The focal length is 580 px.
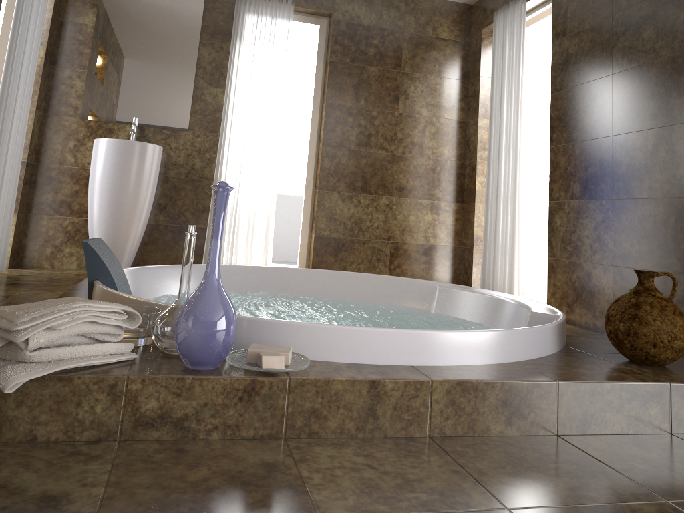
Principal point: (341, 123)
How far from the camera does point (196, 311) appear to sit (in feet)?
4.10

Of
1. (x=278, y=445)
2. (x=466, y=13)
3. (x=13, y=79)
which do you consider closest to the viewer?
(x=278, y=445)

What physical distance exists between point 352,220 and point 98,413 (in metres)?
3.53

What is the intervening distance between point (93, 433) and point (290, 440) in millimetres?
394

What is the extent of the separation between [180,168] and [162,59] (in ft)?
2.77

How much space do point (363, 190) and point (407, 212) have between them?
42 cm

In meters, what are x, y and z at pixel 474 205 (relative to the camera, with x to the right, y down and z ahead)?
(1.08, 0.67, 4.71)

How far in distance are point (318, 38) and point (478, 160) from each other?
1.68 m

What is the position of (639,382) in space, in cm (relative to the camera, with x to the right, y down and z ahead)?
(76, 66, 147)

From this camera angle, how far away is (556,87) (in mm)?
3816

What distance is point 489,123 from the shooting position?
4539 millimetres

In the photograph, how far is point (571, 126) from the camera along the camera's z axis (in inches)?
142

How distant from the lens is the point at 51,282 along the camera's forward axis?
330 centimetres

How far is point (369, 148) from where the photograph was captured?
15.6ft

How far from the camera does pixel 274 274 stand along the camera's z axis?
120 inches

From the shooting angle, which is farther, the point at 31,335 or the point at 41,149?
the point at 41,149

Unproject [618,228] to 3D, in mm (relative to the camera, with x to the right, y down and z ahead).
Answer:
(1495, 567, 3118)

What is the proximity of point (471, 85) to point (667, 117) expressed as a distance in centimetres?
221

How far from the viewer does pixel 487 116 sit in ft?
15.9

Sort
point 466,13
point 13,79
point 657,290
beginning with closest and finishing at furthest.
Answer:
point 657,290, point 13,79, point 466,13

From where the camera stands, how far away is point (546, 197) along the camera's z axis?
15.1ft

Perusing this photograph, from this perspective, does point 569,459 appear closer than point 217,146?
Yes

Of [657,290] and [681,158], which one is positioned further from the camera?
[681,158]
